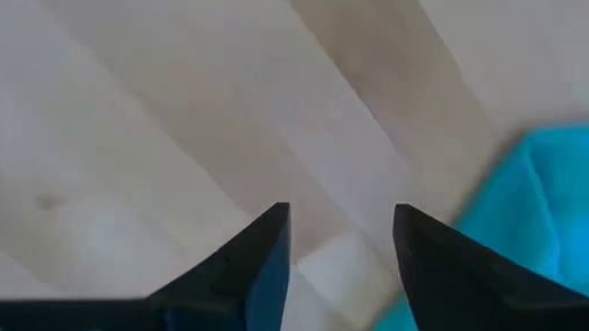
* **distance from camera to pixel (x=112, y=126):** 204 mm.
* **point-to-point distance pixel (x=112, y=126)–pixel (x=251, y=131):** 75 mm.
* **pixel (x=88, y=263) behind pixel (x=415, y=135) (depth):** 49 mm.
